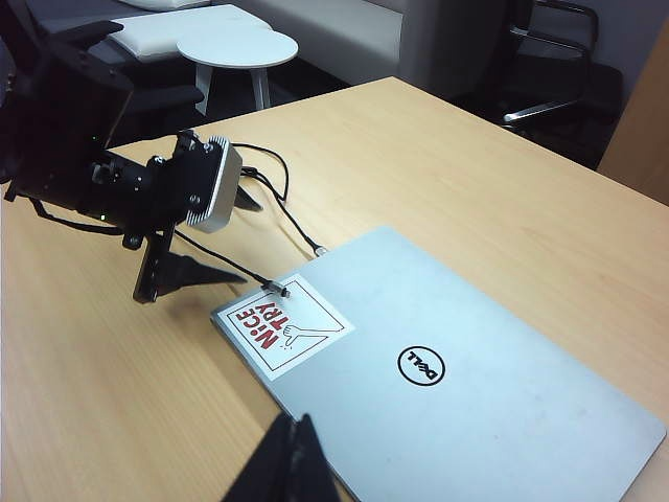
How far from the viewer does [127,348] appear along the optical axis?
1.382ft

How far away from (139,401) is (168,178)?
0.597 feet

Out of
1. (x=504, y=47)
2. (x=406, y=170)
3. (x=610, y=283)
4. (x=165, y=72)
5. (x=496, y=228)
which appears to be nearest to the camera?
(x=610, y=283)

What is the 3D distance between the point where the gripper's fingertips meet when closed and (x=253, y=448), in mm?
295

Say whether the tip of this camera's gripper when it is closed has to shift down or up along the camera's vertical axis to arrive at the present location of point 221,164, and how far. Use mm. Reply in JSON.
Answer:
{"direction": "up", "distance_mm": 99}

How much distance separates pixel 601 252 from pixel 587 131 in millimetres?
1671

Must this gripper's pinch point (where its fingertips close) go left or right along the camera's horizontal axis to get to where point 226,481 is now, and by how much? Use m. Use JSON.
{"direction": "left", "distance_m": 0.072}

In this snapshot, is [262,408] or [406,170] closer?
[262,408]

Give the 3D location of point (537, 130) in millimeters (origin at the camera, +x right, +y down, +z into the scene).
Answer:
(829, -501, 2007)

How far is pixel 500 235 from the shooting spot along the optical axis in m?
0.58

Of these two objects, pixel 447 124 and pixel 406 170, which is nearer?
pixel 406 170

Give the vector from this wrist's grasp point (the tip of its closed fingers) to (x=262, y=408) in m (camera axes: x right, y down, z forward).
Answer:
(-0.054, 0.091, 0.290)

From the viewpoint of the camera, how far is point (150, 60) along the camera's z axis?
203.3 centimetres

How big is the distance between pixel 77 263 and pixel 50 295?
0.155 ft

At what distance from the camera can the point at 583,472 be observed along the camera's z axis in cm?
34.2

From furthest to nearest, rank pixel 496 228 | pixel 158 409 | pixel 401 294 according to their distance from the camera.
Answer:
pixel 496 228 > pixel 401 294 > pixel 158 409

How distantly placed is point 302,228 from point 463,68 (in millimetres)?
2005

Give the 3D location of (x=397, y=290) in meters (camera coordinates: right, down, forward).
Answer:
(0.057, 0.040, 0.469)

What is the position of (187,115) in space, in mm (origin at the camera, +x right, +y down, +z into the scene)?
(-409, -358, 1277)

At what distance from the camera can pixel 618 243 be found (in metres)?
0.59

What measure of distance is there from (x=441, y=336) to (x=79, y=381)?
309 millimetres

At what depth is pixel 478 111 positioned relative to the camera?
6.988 ft

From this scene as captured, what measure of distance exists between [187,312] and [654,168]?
1.86 m

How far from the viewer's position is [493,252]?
0.56 metres

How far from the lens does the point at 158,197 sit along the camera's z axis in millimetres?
390

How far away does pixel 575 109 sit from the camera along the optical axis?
1.84 m

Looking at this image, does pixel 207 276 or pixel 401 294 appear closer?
pixel 207 276
